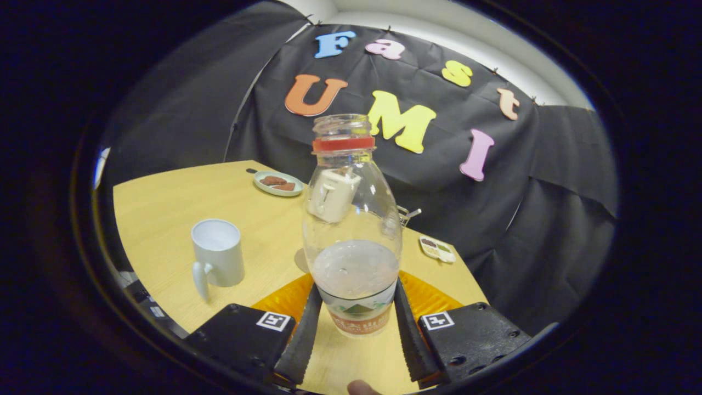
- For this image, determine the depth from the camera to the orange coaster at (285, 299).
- 9.4 cm
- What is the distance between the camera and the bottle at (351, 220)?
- 8.7 cm
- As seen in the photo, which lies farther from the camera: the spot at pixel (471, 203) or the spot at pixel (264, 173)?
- The spot at pixel (471, 203)
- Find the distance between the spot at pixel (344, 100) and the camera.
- 78.7 cm
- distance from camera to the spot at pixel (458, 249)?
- 87.9 cm
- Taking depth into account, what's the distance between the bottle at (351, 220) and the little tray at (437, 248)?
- 63.9 cm
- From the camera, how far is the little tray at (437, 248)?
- 61.4 cm
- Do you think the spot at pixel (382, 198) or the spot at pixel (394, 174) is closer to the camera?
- The spot at pixel (382, 198)
